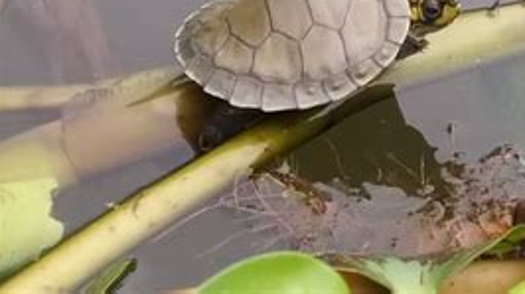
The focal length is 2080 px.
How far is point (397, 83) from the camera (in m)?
0.472
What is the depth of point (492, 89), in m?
0.468
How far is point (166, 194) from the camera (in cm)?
42.4
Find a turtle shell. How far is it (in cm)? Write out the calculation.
Position in the image: (297, 38)
Opposite edges: (182, 64), (407, 12)
Span in pixels = √((407 - 182)² + (64 - 12)²) = 231 px
Real span ≈ 5.2 cm
Distance = focal length × real span / span in pixels = 2080 × 5.2 / 231 = 46.8 cm
